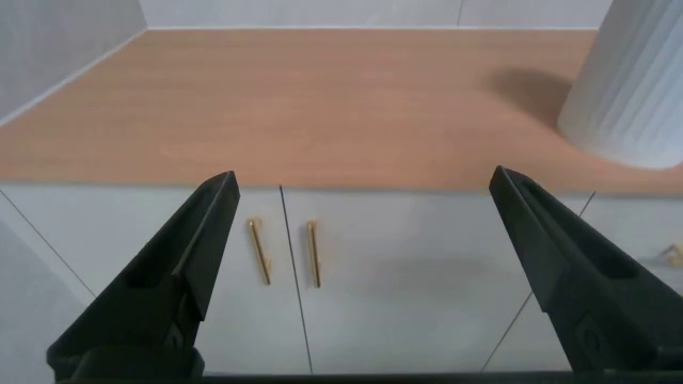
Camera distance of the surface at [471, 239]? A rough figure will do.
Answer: The distance from the camera to the surface at [471, 239] is 49 cm.
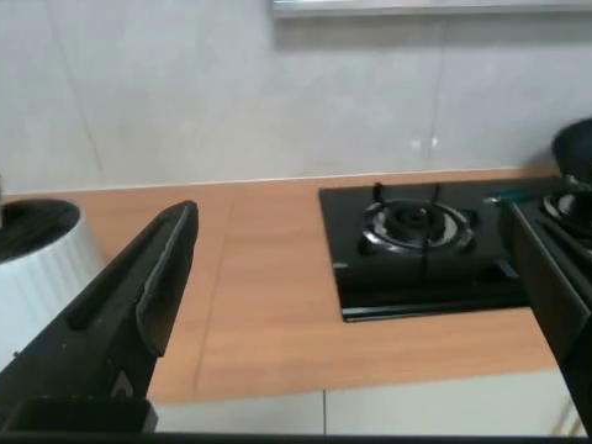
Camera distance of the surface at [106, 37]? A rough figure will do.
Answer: The distance from the camera to the surface at [106, 37] is 80 cm.
